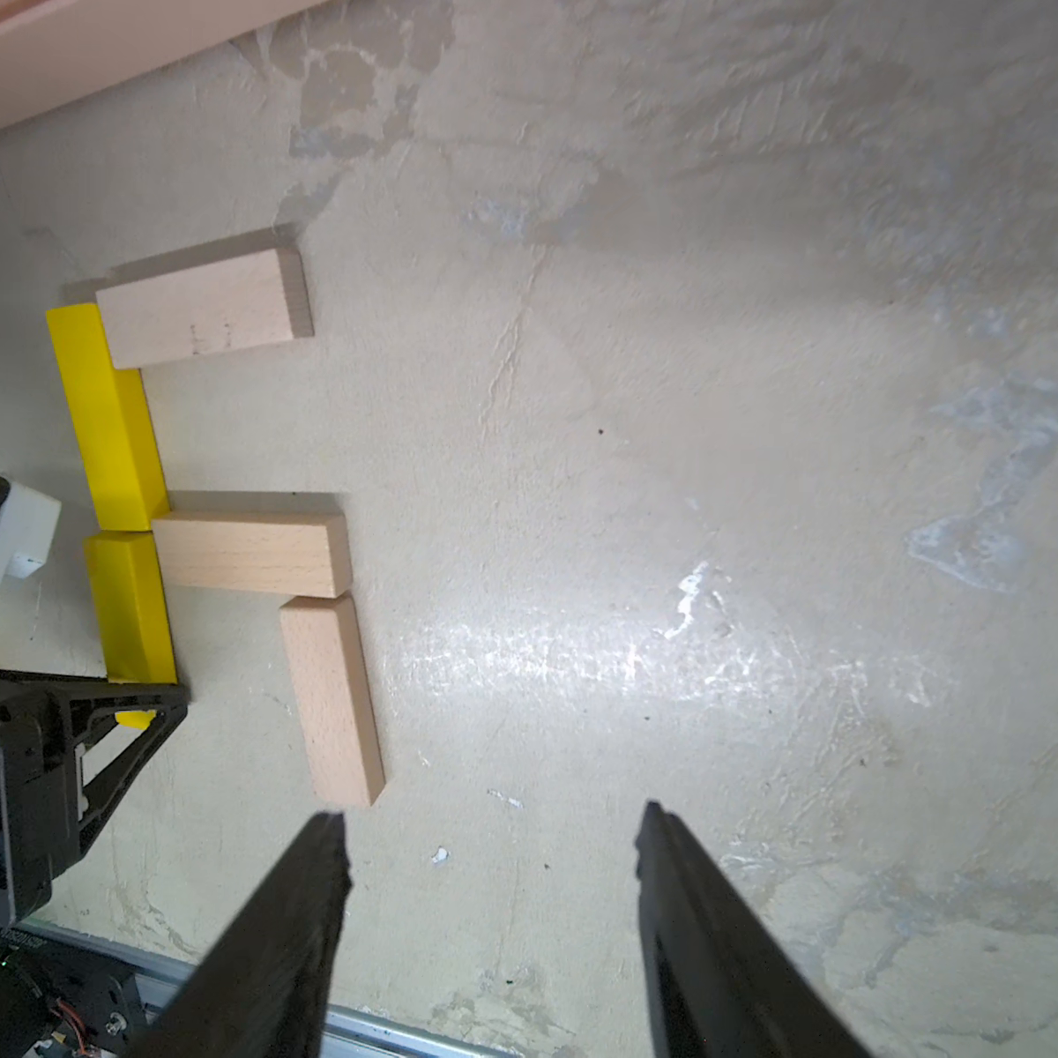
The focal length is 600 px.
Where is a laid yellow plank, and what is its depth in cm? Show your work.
Location: (105, 394)
Opposite edges: (74, 426), (148, 408)
Size in pixels = √((148 − 74)² + (426 − 408)²) = 76 px
Real size ≈ 3.4 cm
Depth = focal length × real size ÷ size in pixels = 600 × 3.4 ÷ 76 = 26.8 cm
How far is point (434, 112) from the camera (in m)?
0.19
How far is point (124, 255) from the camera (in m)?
0.25
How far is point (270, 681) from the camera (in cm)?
28.4
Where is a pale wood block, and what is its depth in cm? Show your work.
Location: (322, 629)
Opposite edges: (315, 598), (351, 806)
Size in pixels = √((351 − 315)² + (806 − 598)²) = 211 px
Real size ≈ 9.3 cm
Depth = focal length × real size ÷ size in pixels = 600 × 9.3 ÷ 211 = 26.4 cm
